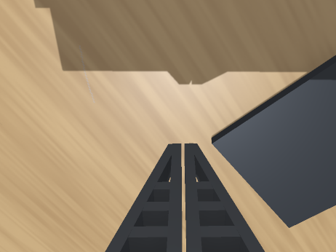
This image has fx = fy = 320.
- Can you tell how far the tile at (316, 142) is from the camera in m? Tell me briefly.
- 0.159 meters from the camera.
- Out of pixel (240, 199) and pixel (206, 27), which is closer in? Tell me briefly.
- Closer: pixel (206, 27)
- Tell me if pixel (61, 53) is farther away than pixel (81, 209). Answer yes or no.
- No
- I'd like to know the distance between the tile at (316, 142) and pixel (240, 199). Measure in m. Tell me briefly.
- roughly 0.056 meters
